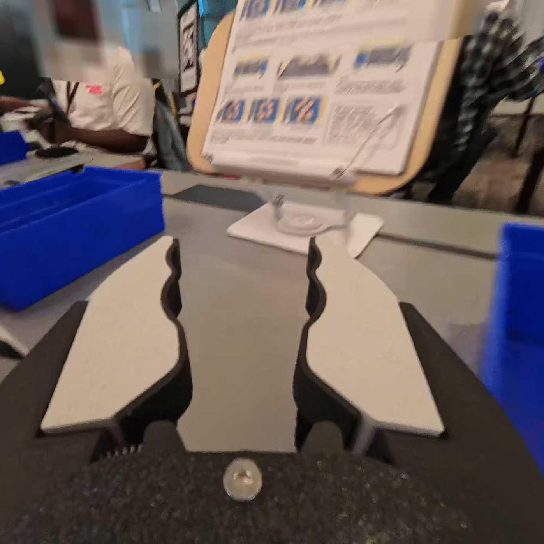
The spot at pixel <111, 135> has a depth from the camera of 117.0 cm.
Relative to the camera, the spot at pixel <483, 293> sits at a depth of 37.6 cm.
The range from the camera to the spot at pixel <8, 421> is 5.7 cm.
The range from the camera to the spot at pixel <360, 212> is 59.0 cm.
